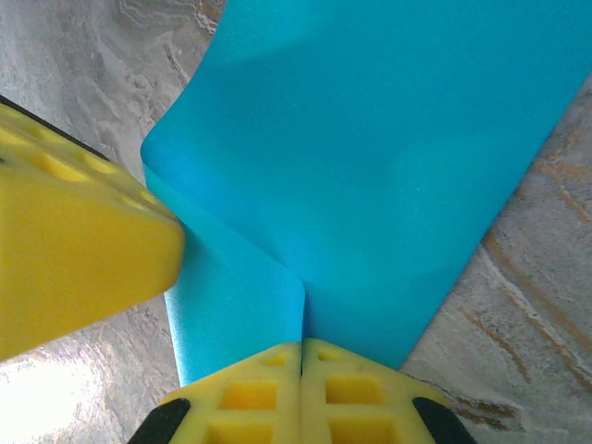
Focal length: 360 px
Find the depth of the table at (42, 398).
Approx. 16.5 centimeters.
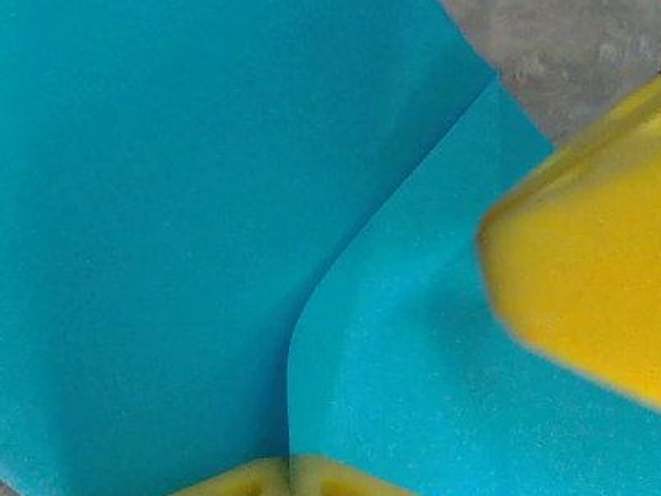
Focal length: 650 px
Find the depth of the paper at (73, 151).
Approx. 8.1 centimeters.
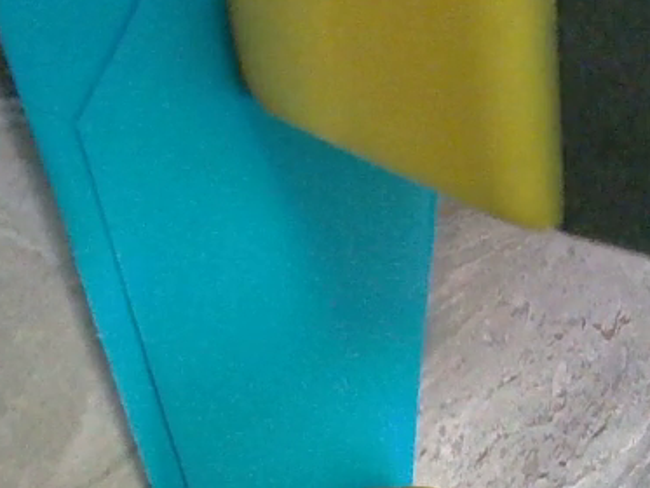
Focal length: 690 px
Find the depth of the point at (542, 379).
Approx. 12.3 centimeters.
